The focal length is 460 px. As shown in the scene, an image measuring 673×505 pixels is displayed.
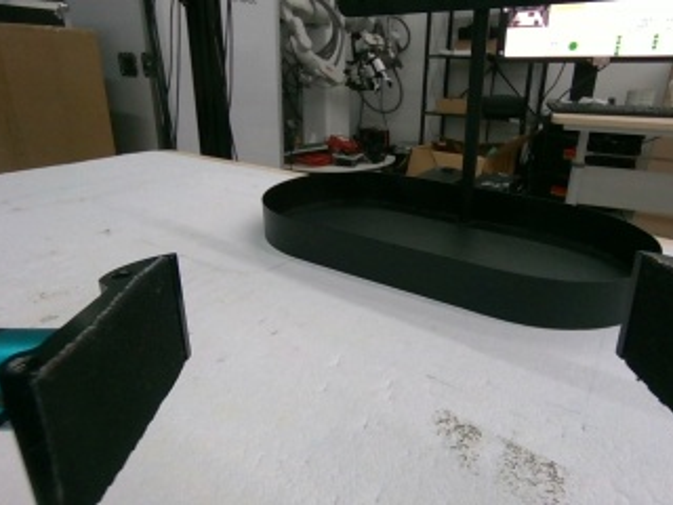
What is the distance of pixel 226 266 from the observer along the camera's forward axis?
0.321 meters

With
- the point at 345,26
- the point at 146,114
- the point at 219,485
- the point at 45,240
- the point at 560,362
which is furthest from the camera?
the point at 345,26

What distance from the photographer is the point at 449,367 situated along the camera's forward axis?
21.4 centimetres

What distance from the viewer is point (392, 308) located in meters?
0.266

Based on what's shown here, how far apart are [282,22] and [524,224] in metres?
2.773

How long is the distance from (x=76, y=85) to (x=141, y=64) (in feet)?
1.200

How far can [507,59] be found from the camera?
158.5 cm

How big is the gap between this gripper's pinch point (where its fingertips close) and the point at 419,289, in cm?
17.2

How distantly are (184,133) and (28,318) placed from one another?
64.90 inches

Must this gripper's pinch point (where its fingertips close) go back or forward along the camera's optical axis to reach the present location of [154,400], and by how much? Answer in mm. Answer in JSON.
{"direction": "back", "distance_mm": 27}

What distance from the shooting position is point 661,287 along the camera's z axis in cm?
7.3

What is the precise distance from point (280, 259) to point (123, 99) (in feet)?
7.526

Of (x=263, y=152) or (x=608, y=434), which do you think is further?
(x=263, y=152)

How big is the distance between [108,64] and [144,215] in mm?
2182

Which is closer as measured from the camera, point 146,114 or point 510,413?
point 510,413

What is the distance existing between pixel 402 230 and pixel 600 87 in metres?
2.742

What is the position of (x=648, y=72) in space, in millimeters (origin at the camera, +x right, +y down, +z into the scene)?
(1698, -978, 2404)

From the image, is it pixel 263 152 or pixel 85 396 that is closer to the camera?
pixel 85 396

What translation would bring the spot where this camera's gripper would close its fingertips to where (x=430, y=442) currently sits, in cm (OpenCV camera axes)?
(2.3, 6.6, 6.1)

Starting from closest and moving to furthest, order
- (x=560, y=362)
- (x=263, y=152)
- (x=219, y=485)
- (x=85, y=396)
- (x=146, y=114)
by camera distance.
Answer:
(x=85, y=396) < (x=219, y=485) < (x=560, y=362) < (x=146, y=114) < (x=263, y=152)

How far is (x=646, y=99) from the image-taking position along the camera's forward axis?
4.703 feet

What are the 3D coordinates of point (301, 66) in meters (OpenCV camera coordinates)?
(-0.215, -1.163, 2.858)

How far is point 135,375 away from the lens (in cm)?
7.8

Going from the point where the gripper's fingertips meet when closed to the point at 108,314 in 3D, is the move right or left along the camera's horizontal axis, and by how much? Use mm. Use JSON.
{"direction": "left", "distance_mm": 48}

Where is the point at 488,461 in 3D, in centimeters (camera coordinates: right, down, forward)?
(5.6, 7.6, 16.4)

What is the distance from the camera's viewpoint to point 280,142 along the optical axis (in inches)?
110.81

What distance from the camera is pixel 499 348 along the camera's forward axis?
228 millimetres
